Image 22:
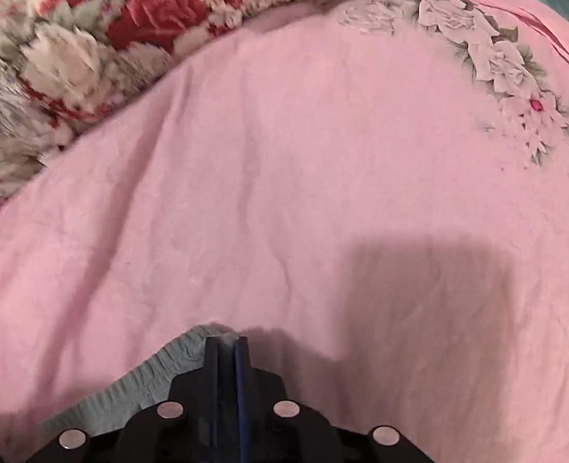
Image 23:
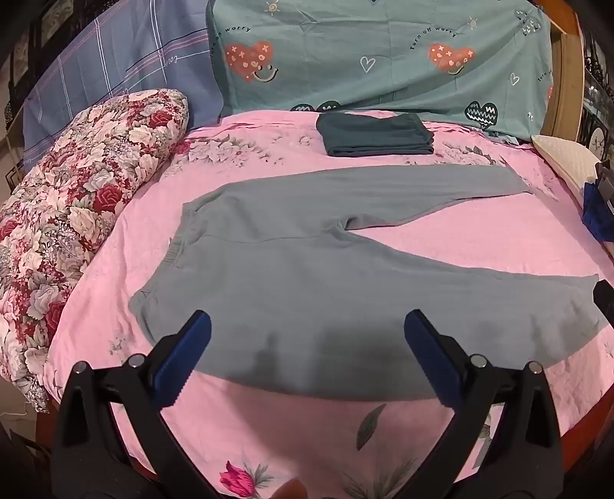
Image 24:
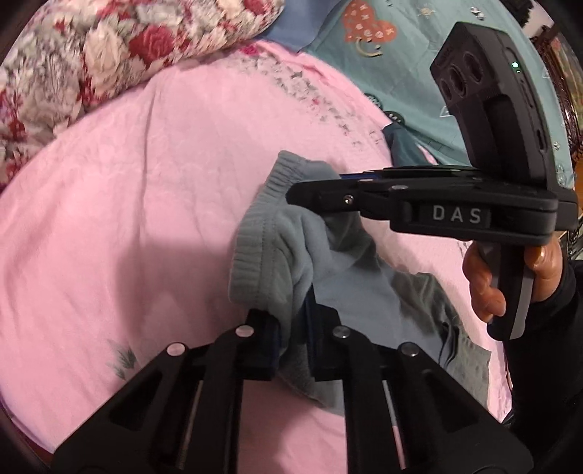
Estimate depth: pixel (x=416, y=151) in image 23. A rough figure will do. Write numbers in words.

Four hundred forty-two millimetres.

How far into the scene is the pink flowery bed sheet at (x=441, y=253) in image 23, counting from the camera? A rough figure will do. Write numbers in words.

Two hundred fifty-five millimetres.

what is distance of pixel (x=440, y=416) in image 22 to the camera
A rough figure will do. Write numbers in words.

One hundred twenty-one millimetres.

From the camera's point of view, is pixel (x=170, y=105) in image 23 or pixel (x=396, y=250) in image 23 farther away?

Pixel (x=170, y=105) in image 23.

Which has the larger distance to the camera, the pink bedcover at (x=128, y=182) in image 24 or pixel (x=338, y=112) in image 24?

Pixel (x=338, y=112) in image 24.

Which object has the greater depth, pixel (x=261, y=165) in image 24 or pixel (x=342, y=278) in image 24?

Pixel (x=261, y=165) in image 24.

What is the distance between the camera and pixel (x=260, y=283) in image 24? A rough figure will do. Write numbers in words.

Ninety-one millimetres.

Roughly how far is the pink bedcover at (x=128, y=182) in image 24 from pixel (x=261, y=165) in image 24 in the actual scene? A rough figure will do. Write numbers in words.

One hundred twenty-seven millimetres.

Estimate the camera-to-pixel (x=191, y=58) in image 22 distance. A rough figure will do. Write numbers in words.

Two hundred thirteen millimetres.

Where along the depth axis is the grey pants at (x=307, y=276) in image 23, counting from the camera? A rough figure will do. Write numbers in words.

Two hundred forty-one millimetres.

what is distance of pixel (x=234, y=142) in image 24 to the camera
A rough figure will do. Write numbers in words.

Two hundred ten millimetres.

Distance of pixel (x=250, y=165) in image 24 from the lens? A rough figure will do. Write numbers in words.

Two hundred four millimetres.

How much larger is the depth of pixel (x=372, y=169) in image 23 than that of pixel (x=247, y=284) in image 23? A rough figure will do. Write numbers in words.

One hundred sixty-three millimetres.

